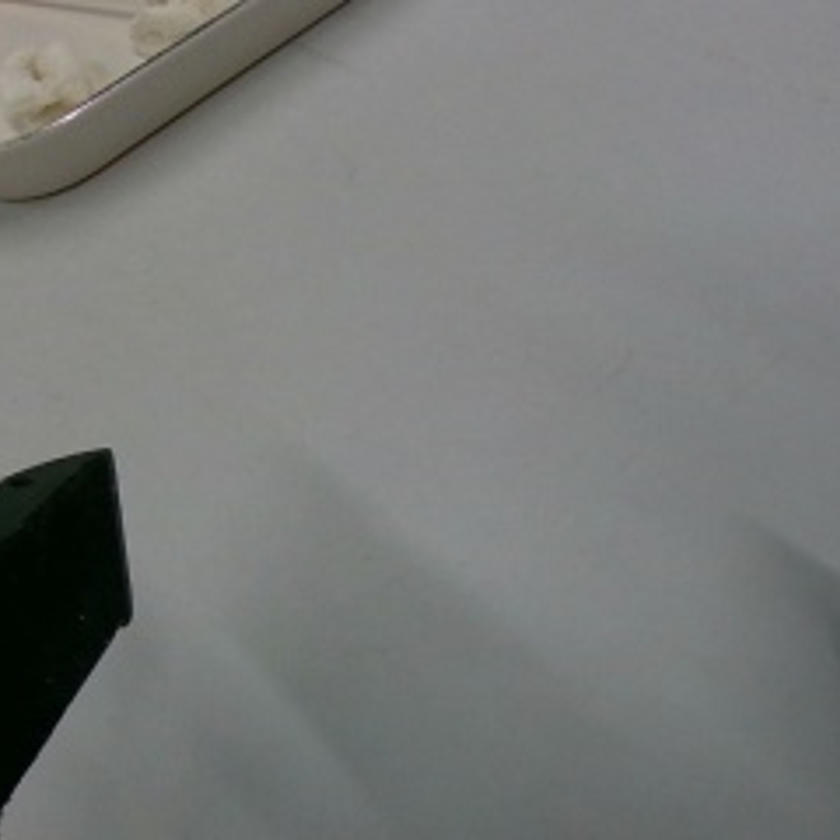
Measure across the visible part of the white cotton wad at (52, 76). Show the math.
Real size ~ 2.1 cm
Endpoints: (4, 100), (79, 63)
Size in pixels = sqrt((79 - 4)**2 + (100 - 63)**2) = 84 px
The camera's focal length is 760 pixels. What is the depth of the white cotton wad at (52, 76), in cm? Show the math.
Distance from the camera = focal length * real size / size in pixels = 760 * 2.1 / 84 = 19.0 cm
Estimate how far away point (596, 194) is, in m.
0.15
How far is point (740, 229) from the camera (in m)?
0.14
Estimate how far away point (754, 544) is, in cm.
10.9
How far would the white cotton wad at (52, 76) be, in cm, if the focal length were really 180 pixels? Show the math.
Distance from the camera = focal length * real size / size in pixels = 180 * 2.1 / 84 = 4.5 cm
